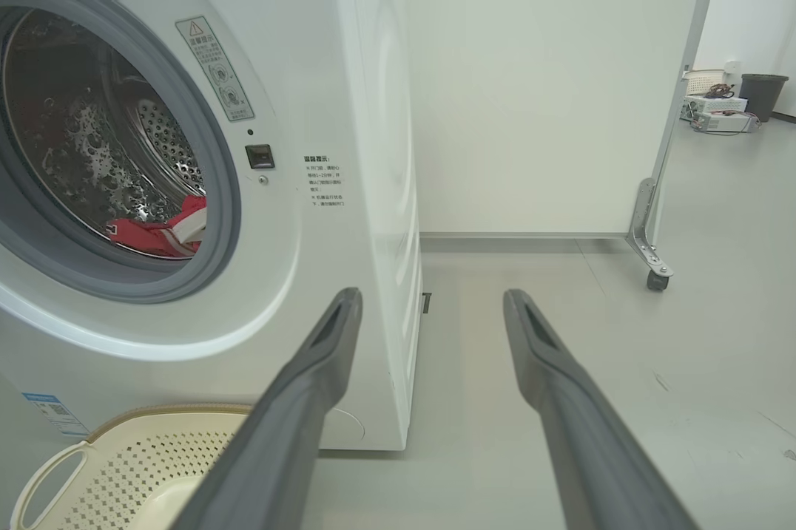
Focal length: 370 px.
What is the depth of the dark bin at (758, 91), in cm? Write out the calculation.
Actual size ≈ 21.8 cm
Endpoints: (742, 84), (776, 100)
Size in the image = √((776 - 742)² + (100 - 84)²) = 38 px
Depth = focal length × actual size / size in the image = 370 × 21.8 / 38 = 212.3 cm
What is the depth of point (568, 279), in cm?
90.0
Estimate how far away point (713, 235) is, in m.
1.046
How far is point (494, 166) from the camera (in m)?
0.868
